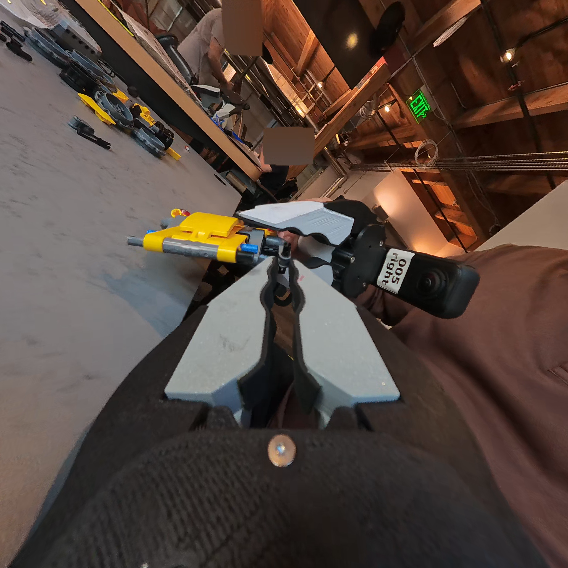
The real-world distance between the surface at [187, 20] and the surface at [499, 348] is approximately 7.67 m.
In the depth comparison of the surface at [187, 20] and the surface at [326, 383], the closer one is the surface at [326, 383].
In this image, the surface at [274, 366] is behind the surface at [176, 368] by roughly 0.26 m.
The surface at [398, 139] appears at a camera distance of 4.63 m.
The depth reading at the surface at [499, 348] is 0.22 m.
